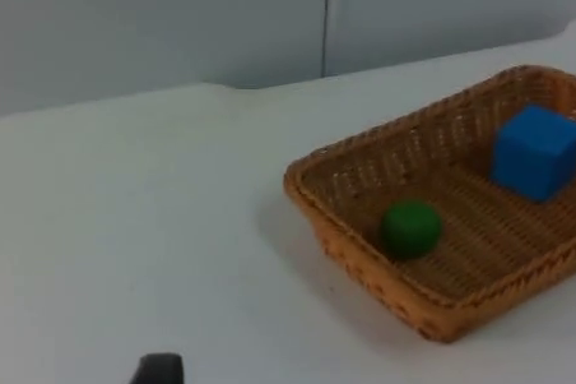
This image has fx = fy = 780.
Width of the green ball please.
A) 0.043 metres
B) 0.080 metres
Answer:
A
How far into the scene is the green ball, counting from the camera?
A) 0.122 metres
B) 0.569 metres
C) 0.264 metres
D) 1.227 metres
Answer:
B
Where along the depth axis is the basket, counting from the camera?
A) 0.532 metres
B) 0.121 metres
C) 0.254 metres
Answer:
A
